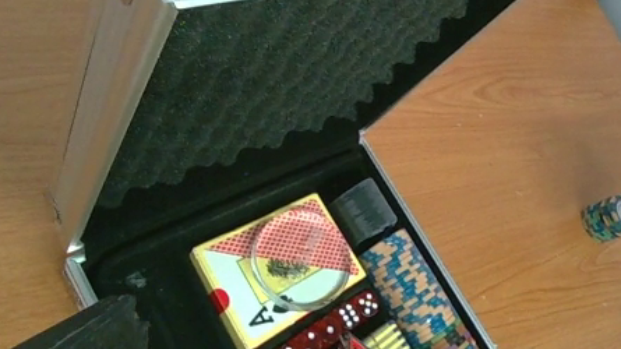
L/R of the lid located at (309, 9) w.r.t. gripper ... left
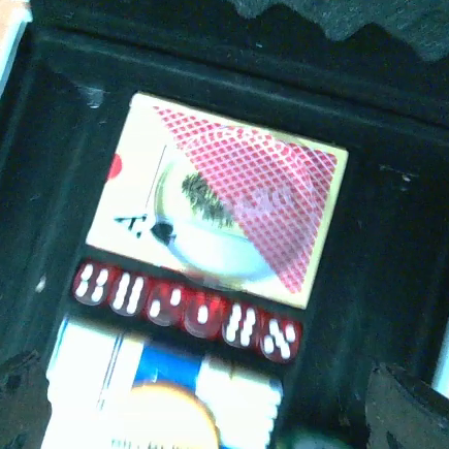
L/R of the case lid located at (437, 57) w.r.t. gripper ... right
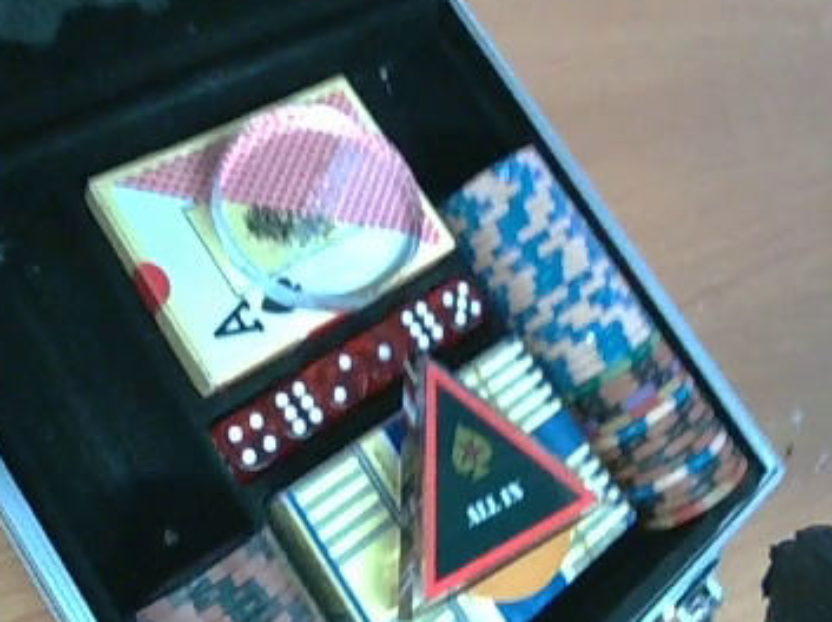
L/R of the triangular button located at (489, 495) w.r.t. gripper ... right
